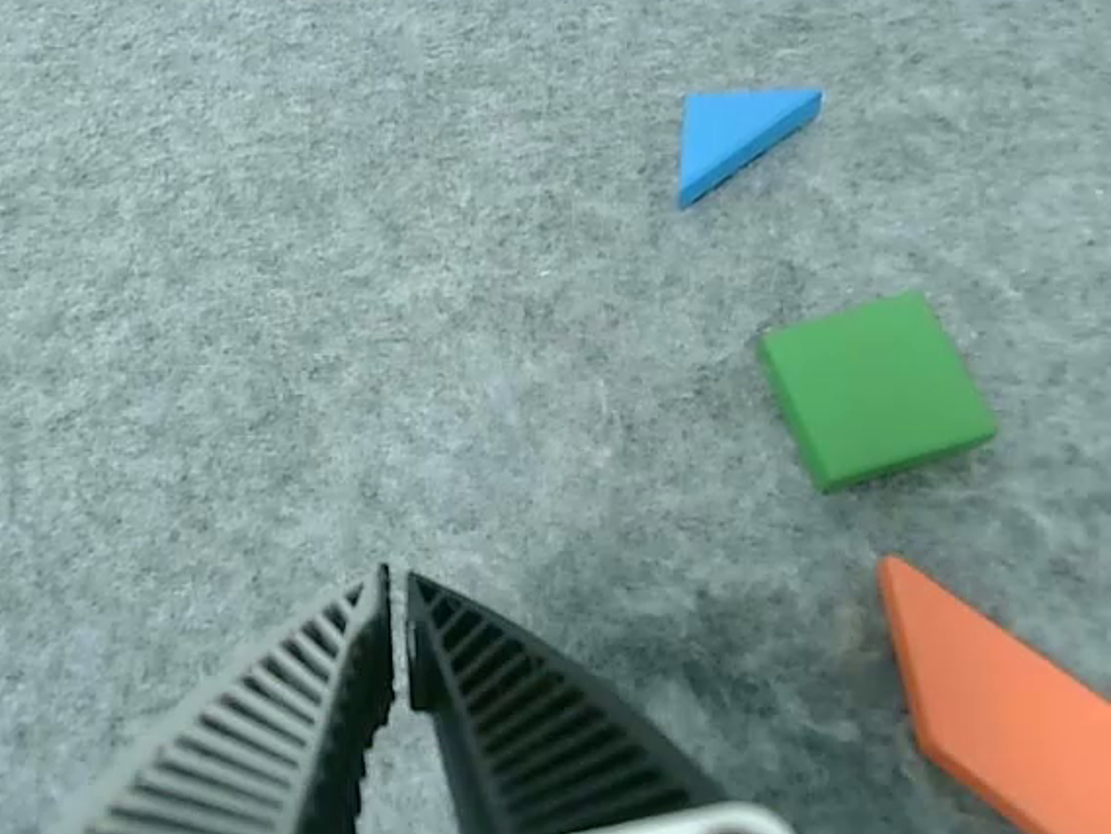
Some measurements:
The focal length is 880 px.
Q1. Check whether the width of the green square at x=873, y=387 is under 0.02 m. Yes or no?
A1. No.

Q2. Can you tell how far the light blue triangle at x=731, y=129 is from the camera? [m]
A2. Approximately 0.227 m.

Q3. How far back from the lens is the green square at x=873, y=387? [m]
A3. Approximately 0.183 m.

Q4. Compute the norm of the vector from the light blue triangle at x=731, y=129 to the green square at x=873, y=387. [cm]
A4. Approximately 8.4 cm.

